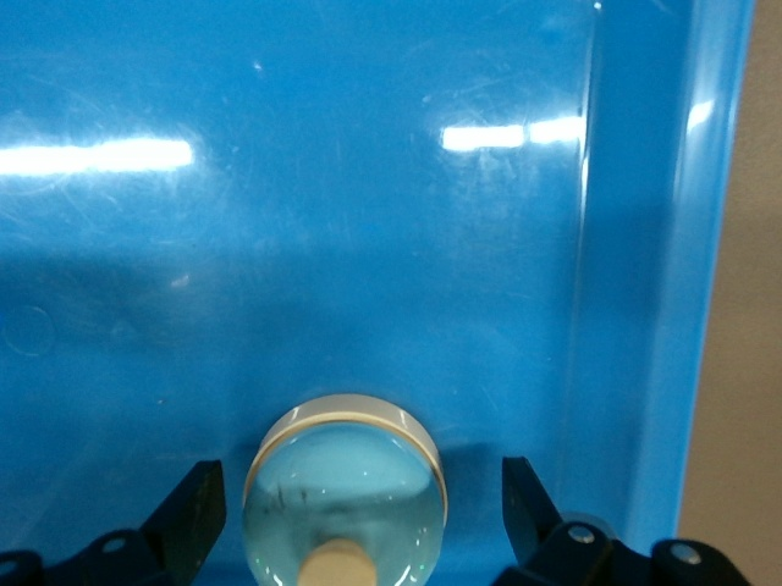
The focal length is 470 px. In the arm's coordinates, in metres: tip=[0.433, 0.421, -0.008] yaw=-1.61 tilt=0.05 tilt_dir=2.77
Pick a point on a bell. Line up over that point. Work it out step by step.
Bell: pixel (345, 501)
Where the gripper would land: (362, 466)
Error right in the image ≈ -0.002 m
Error up in the image ≈ 0.011 m, after correcting for the viewing angle (in raw pixels, the point is below the landing spot)
Image right, in the arm's axes = (cos(yaw), sin(yaw)) = (cos(-1.61), sin(-1.61)) = (-0.039, -0.999)
Image up, in the arm's axes = (-sin(yaw), cos(yaw)) = (0.999, -0.039)
Move = error right · image right + error up · image up = -0.002 · (-0.039, -0.999) + 0.011 · (0.999, -0.039) = (0.011, 0.002) m
Target = tip + move = (0.433, 0.421) + (0.011, 0.002) = (0.444, 0.423) m
Length of the move = √(0.011² + 0.002²) = 0.011 m
Lined up before the move (within 0.02 m)? 0.011 < 0.02, so yes
